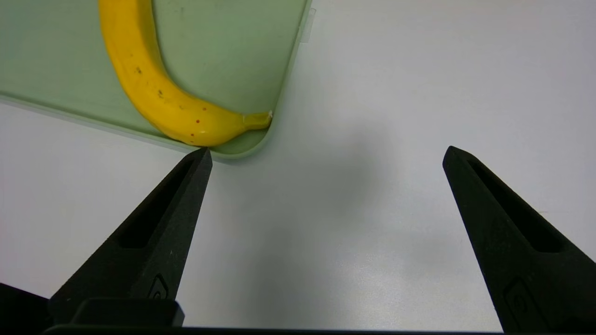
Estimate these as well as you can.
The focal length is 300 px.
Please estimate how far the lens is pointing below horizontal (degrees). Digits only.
81

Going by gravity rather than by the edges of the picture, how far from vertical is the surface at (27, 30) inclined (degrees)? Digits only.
90

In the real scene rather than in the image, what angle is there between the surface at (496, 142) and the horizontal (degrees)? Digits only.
0

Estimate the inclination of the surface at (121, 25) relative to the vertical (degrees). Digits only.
81

